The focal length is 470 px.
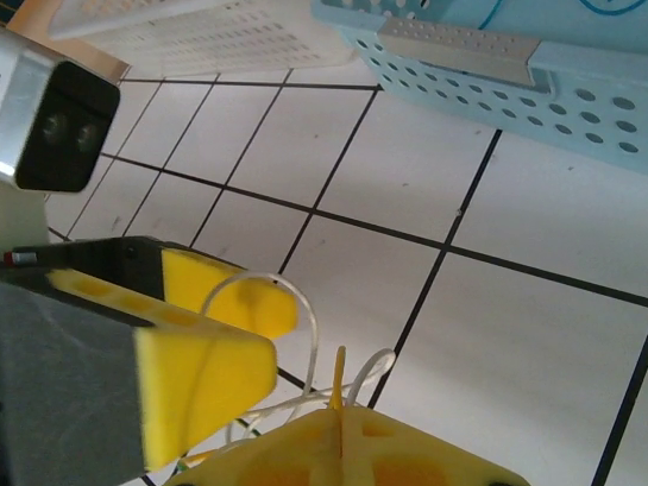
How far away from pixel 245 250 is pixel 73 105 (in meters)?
0.19

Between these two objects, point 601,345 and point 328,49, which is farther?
point 328,49

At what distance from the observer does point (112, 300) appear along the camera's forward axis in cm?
12.0

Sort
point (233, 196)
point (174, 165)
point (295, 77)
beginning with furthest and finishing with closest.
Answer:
point (174, 165) > point (295, 77) > point (233, 196)

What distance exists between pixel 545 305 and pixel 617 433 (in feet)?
0.19

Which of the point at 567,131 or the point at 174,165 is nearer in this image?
the point at 567,131

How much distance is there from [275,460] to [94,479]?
6.3 cm

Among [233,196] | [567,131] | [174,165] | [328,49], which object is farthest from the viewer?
[174,165]

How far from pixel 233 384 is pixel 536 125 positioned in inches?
7.61

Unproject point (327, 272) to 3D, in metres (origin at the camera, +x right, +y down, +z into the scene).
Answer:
(0.002, 0.018, 0.285)

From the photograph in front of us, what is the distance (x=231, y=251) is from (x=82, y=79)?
0.655ft

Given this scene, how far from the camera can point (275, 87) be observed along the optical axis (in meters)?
0.40

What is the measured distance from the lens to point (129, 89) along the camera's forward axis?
1.859ft

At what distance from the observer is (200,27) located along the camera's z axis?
34.5cm

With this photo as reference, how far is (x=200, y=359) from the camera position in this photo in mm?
112

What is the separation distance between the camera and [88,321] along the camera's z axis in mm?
104

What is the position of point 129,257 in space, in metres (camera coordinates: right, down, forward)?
(-0.081, 0.006, 0.196)

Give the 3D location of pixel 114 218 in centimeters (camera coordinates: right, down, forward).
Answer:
(-20.0, -2.4, 45.1)

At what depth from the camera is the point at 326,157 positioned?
0.33m

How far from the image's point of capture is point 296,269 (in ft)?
0.98

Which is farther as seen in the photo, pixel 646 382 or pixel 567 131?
pixel 567 131

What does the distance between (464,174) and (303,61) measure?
0.18 metres

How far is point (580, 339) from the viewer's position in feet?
0.64
